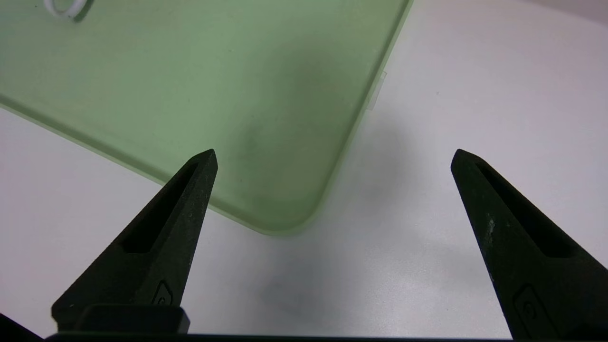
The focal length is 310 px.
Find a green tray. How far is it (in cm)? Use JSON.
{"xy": [165, 80], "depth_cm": 23.9}
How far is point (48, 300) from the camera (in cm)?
23.1
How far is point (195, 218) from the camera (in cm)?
9.7
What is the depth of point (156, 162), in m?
0.232
